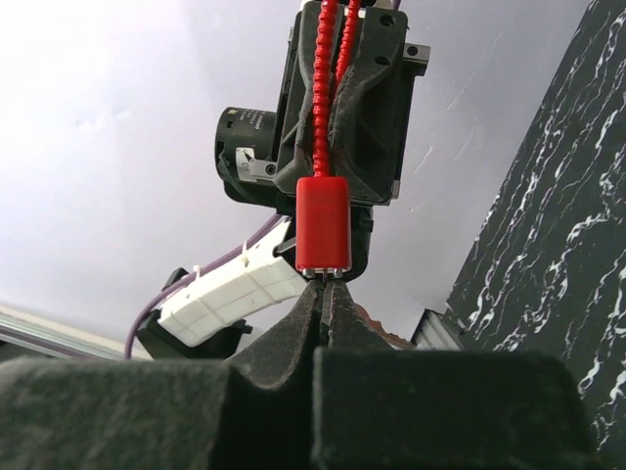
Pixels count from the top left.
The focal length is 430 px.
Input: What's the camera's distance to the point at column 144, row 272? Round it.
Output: roughly 81 cm
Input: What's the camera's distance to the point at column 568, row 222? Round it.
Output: roughly 53 cm
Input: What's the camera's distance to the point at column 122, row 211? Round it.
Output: roughly 79 cm
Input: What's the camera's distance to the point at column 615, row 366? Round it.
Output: roughly 38 cm
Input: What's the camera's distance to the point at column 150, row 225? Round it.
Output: roughly 79 cm
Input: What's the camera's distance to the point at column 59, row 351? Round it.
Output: roughly 80 cm
